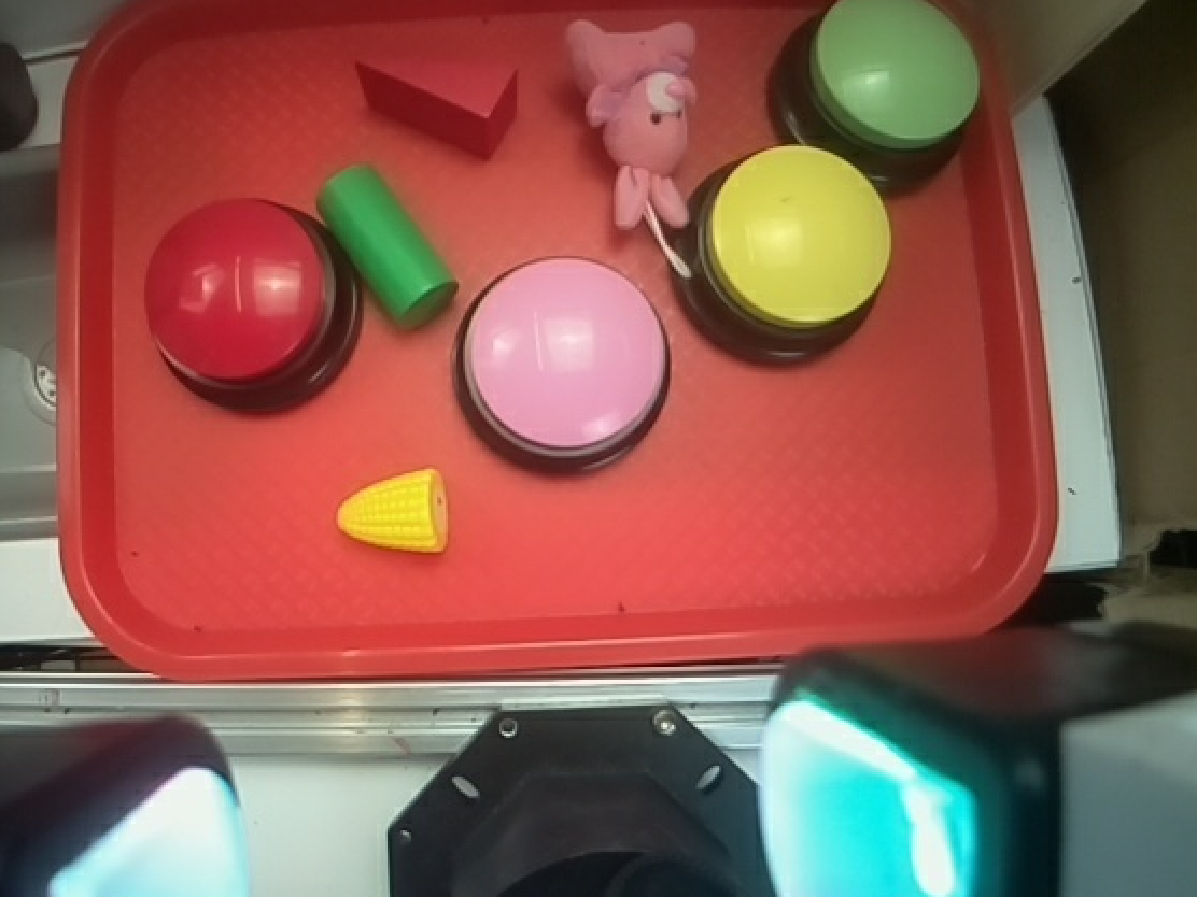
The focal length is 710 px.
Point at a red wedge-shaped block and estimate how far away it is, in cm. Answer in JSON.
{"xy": [442, 97], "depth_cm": 27.4}
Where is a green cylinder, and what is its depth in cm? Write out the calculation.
Location: (384, 244)
Edge pixels: (334, 174), (434, 314)
Size in the image = sqrt((434 - 334)**2 + (314 - 174)**2) = 172 px
True size ~ 6.5 cm
Distance from the camera = focal length * true size / size in the image = 710 * 6.5 / 172 = 26.8 cm
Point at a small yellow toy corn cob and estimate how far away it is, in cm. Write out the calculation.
Location: (399, 510)
Edge pixels: (339, 510), (446, 510)
Size in the image = 446 - 339 = 107 px
True size ~ 4.4 cm
Distance from the camera = focal length * true size / size in the image = 710 * 4.4 / 107 = 29.2 cm
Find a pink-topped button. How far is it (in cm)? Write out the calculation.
Location: (567, 360)
Edge pixels: (455, 364), (668, 364)
Size in the image = 668 - 455 = 213 px
True size ~ 8.3 cm
Distance from the camera = focal length * true size / size in the image = 710 * 8.3 / 213 = 27.7 cm
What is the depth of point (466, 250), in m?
0.302
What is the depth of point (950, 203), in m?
0.302
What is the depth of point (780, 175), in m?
0.268
